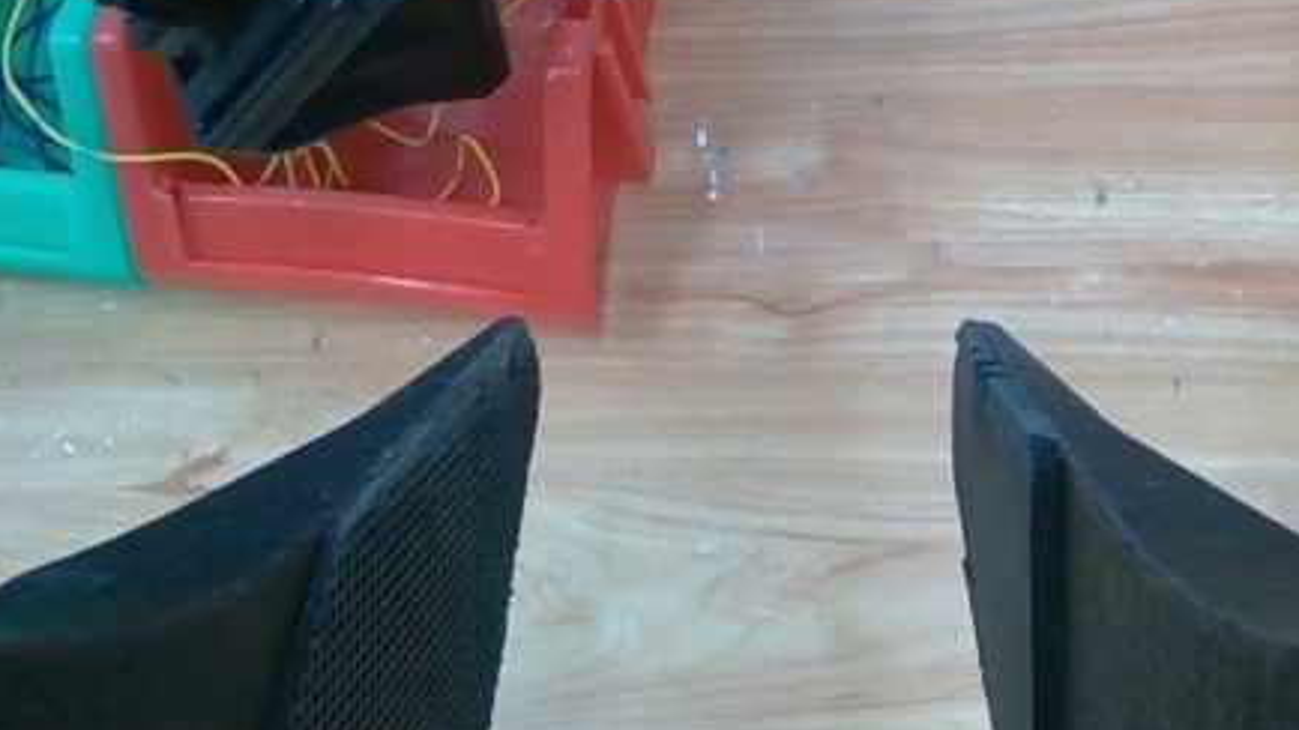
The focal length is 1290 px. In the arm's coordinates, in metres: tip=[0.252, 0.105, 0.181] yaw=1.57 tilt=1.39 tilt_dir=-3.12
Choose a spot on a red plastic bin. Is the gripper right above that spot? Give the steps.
Red plastic bin: pixel (402, 237)
Going straight down, the gripper lands at: (854, 636)
Offset right in the image ≈ -0.105 m
Offset up in the image ≈ 0.086 m
Image right, in the arm's axes = (cos(yaw), sin(yaw)) = (cos(1.57), sin(1.57)) = (0.001, 1.000)
Image up, in the arm's axes = (-sin(yaw), cos(yaw)) = (-1.000, 0.001)
Move = offset right · image right + offset up · image up = -0.105 · (0.001, 1.000) + 0.086 · (-1.000, 0.001) = (-0.086, -0.105) m
New position = tip + move = (0.252, 0.105) + (-0.086, -0.105) = (0.166, 0.000) m
Distance to move = √((-0.086)² + (-0.105)²) = 0.136 m
Lined up (within 0.02 m)? 0.136 ≥ 0.02, so no
